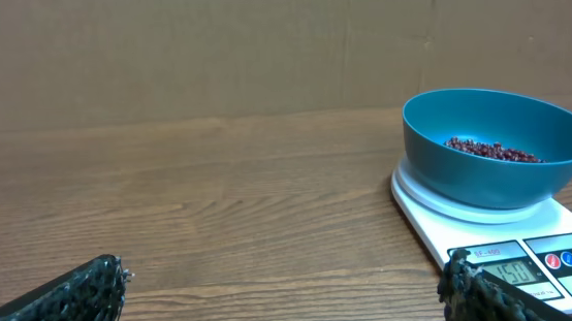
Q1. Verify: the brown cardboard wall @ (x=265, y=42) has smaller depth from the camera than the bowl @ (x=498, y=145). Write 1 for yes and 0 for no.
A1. 0

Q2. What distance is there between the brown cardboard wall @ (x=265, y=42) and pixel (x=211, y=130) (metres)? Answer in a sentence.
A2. The Euclidean distance from the brown cardboard wall @ (x=265, y=42) to pixel (x=211, y=130) measures 0.174 metres.

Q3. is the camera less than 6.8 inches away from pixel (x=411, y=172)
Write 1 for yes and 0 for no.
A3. 0

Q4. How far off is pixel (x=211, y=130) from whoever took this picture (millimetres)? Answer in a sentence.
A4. The z-distance from the camera to pixel (x=211, y=130) is 572 millimetres.

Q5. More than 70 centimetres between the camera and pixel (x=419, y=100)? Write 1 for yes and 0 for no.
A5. 0

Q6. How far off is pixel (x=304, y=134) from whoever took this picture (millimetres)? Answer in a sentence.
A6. Measured from the camera, pixel (x=304, y=134) is 544 millimetres away.

